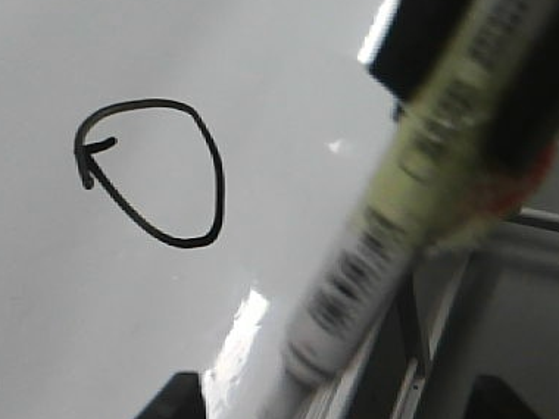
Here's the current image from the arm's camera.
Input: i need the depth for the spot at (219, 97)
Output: About 0.348 m.
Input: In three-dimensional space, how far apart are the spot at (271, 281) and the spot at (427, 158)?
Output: About 0.208 m.
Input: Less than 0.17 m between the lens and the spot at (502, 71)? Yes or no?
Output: Yes.
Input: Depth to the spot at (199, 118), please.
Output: About 0.338 m.
